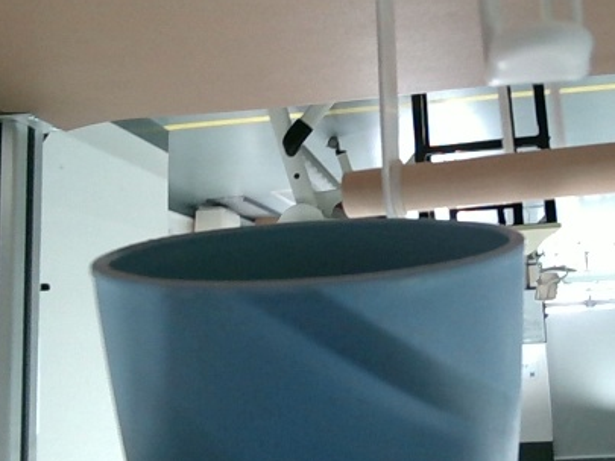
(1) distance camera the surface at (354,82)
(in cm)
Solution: 50.9 cm
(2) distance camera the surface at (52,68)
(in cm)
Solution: 47.8 cm
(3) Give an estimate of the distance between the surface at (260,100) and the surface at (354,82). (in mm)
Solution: 91 mm
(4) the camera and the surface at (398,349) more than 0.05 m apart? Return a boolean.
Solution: true
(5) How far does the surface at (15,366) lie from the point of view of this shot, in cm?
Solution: 55.6 cm
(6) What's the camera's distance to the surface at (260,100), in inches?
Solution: 21.5 in
